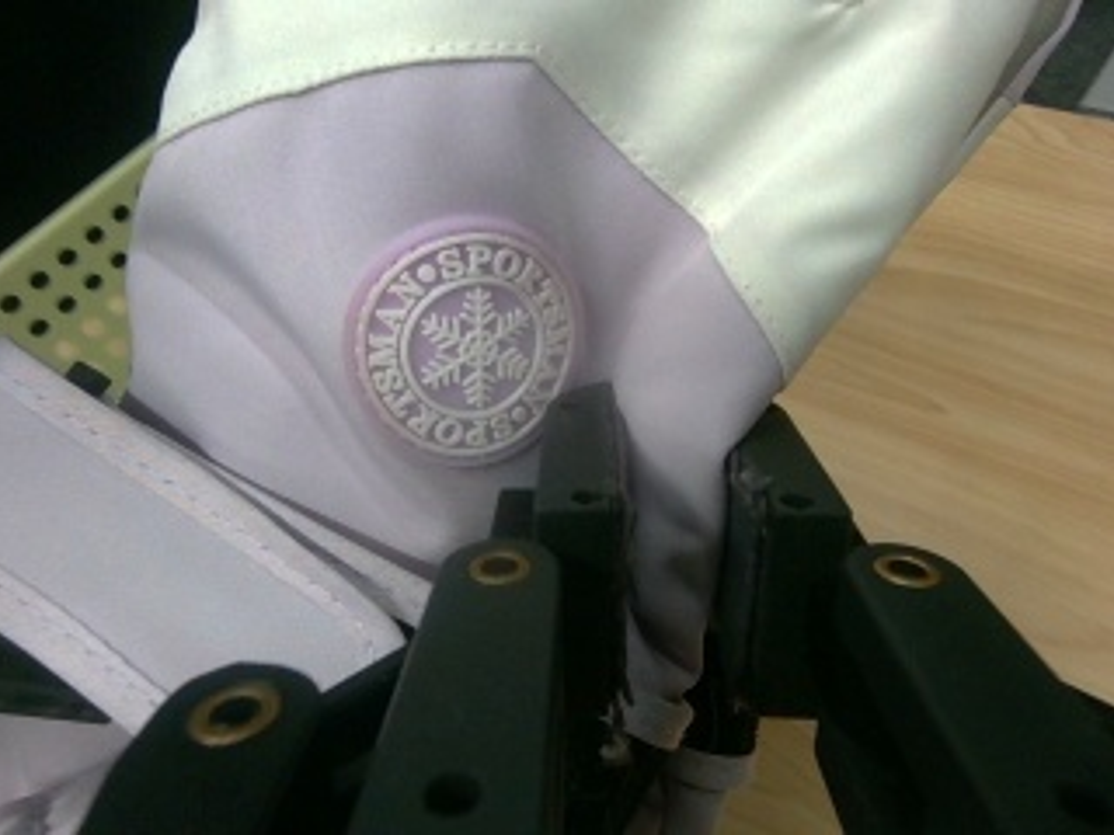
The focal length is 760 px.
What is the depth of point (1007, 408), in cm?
28.3
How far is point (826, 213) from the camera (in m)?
0.082
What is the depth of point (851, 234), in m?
0.083
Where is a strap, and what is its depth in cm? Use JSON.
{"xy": [71, 523], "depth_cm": 7.9}
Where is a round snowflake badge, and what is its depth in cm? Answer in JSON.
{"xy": [468, 342], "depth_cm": 8.6}
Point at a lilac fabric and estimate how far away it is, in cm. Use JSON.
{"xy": [677, 523], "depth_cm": 9.1}
